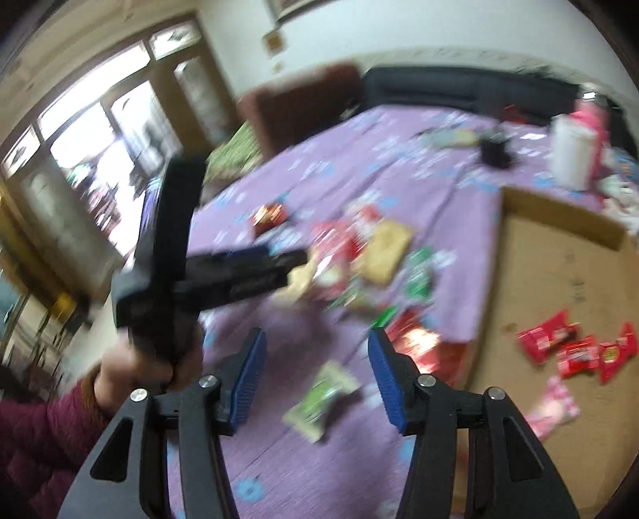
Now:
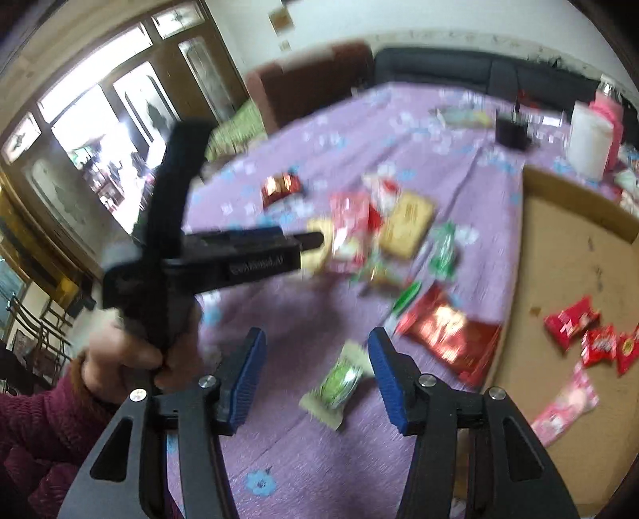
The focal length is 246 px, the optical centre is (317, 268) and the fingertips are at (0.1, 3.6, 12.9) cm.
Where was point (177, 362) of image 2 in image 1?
[184, 377]
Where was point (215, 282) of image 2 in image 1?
[216, 301]
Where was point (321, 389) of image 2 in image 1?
[304, 404]
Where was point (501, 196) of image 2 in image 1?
[479, 218]
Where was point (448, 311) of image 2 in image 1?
[422, 332]
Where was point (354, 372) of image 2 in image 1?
[334, 389]
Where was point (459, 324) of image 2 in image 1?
[432, 343]
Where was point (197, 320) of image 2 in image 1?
[201, 337]
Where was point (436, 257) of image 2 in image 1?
[411, 282]
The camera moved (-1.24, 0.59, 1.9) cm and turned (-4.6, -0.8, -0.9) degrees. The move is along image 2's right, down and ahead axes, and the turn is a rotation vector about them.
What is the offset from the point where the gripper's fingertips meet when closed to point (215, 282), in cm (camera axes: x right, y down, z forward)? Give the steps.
In image 1: (216, 301)
Lens distortion: small
Without the rotation = (216, 301) rotated by (4.6, 0.8, 0.9) degrees = (220, 279)
Parallax in x = 220 - 215 = 5 px, too small to triangulate
Depth by eye ≈ 12.3 cm
Right of the camera ≈ -5.4 cm
Down from the camera ≈ 0.7 cm
From the fingertips = (right, down, depth) - fingertips = (-5.4, 0.7, 12.3) - (0.1, 3.6, 12.9) = (-5.5, -2.9, -0.6) cm
Between the fingers? no
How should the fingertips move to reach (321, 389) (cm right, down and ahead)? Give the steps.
In image 1: (304, 404)
Lens distortion: too large to triangulate
Depth by eye ≈ 15.6 cm
Right of the camera ≈ 0.3 cm
Down from the camera ≈ 8.4 cm
From the fingertips = (right, down, depth) - fingertips = (0.3, 8.4, 15.6) - (0.1, 3.6, 12.9) = (0.2, 4.8, 2.7) cm
Between the fingers? no
